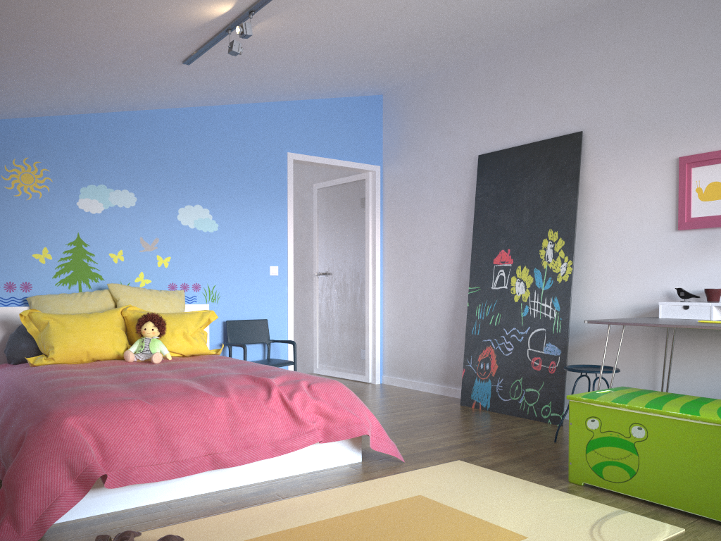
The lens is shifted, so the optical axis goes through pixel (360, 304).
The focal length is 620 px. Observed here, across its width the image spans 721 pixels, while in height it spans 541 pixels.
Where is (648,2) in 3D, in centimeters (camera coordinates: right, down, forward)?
(181, -190, 393)

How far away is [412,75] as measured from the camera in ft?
17.6

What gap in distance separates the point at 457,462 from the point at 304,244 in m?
4.44

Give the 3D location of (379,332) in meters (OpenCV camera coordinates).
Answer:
(0.18, 0.27, 6.10)

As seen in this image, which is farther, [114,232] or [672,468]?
[114,232]

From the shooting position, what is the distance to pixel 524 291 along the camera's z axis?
15.0ft

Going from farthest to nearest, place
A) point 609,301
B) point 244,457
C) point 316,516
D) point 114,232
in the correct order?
point 114,232 > point 609,301 > point 244,457 > point 316,516

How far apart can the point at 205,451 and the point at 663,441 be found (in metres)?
1.96

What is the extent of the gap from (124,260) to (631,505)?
3737 mm

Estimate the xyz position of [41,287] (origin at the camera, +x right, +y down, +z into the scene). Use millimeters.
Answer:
(-2222, -124, 4338)

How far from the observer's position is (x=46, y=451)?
2.41m

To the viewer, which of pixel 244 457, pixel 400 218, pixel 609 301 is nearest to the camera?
pixel 244 457

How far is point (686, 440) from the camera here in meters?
2.53

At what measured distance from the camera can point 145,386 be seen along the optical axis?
2.96 meters

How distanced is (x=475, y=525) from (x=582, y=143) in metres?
2.94

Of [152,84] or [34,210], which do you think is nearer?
[152,84]

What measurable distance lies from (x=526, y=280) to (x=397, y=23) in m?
1.99

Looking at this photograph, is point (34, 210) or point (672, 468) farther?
point (34, 210)

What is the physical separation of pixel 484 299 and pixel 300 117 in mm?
2313

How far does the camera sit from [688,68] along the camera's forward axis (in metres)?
3.73

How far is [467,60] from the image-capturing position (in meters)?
5.18

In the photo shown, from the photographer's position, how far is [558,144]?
4.43 metres

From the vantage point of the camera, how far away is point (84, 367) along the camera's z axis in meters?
3.71
